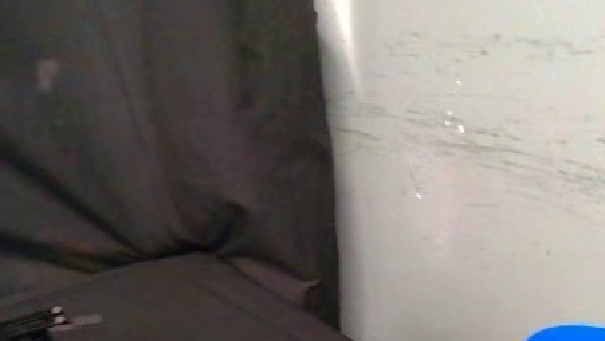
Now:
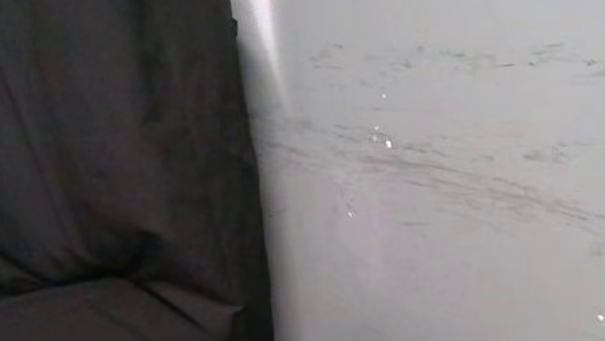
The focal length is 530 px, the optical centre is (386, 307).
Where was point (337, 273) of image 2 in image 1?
[404, 252]
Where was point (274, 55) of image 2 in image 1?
[350, 44]
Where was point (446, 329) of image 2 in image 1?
[511, 306]
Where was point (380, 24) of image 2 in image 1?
[457, 13]
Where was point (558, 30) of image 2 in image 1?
out of view
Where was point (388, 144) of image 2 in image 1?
[460, 128]
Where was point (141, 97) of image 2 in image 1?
[235, 85]
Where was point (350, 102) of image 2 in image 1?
[424, 88]
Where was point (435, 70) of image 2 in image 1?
[511, 57]
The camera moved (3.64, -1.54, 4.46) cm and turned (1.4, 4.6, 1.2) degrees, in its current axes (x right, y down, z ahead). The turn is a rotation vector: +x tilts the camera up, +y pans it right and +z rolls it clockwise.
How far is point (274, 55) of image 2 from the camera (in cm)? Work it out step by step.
In image 1: (350, 44)
Lens distortion: small
Corrected for the turn = (350, 44) rotated by (-1.4, -4.6, -1.2) degrees = (302, 59)
Shift in x = 302 - 274 = 28 px
Pixels from centre = 302 - 386 = -84 px
Depth = (focal length * move right - pixels from centre * move ahead) / shift = (530 * 3.64 - (-84) * 4.46) / 28 = (1929.2 - (-374.64)) / 28 = 2303.84 / 28 = 82.3 cm
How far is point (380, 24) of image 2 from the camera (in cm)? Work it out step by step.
In image 1: (457, 13)
Lens distortion: small
Corrected for the turn = (457, 13) rotated by (-1.4, -4.6, -1.2) degrees = (408, 31)
Shift in x = 408 - 380 = 28 px
Pixels from centre = 408 - 386 = 22 px
Depth = (focal length * move right - pixels from centre * move ahead) / shift = (530 * 3.64 - 22 * 4.46) / 28 = (1929.2 - 98.12) / 28 = 1831.08 / 28 = 65.4 cm
